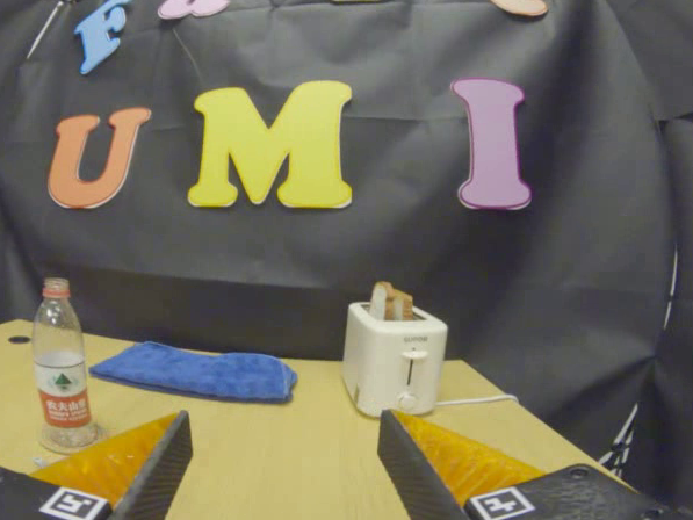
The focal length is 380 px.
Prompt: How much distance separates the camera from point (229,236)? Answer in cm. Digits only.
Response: 80.0

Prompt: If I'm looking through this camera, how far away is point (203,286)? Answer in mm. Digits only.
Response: 802

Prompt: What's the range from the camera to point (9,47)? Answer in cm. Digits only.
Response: 72.5

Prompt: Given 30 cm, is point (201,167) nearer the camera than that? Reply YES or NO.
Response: NO.

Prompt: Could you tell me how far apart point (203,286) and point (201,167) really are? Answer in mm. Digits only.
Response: 309

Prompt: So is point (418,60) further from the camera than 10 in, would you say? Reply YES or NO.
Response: YES.

